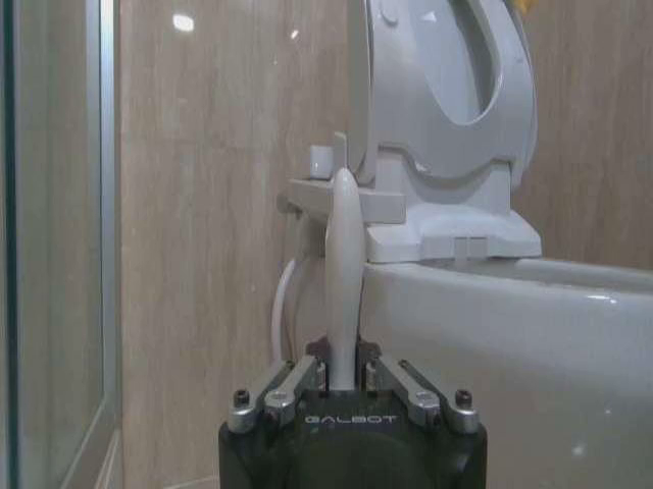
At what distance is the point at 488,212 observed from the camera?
66.6 cm

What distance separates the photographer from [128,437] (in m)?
0.700

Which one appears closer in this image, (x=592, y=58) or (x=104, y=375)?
(x=104, y=375)

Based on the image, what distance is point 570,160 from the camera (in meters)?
0.898

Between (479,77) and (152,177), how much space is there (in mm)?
714

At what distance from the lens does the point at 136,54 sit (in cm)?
69.4

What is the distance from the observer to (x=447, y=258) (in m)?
0.573

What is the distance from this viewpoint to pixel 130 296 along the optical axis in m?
0.695

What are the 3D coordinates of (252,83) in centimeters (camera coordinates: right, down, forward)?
(-18.5, -29.5, 79.7)

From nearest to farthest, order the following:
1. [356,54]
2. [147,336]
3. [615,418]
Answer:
[615,418], [356,54], [147,336]

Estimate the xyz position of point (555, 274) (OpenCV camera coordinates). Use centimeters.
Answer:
(39.6, 3.8, 57.1)

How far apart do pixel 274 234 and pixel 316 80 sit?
1.061 feet

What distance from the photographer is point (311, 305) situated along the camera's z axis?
1.980 ft

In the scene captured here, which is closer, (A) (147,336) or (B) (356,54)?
(B) (356,54)

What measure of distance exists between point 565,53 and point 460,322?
2.914 feet

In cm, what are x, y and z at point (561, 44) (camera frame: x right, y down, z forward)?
(65.9, -42.8, 92.6)

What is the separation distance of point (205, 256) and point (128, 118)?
267mm

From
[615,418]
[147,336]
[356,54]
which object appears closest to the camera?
[615,418]

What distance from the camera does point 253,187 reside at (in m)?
0.806

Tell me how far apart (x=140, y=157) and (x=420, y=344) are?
2.095 feet

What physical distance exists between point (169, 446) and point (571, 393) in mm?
772

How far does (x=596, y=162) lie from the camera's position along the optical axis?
84.3 centimetres

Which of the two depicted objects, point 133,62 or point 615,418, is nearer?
point 615,418
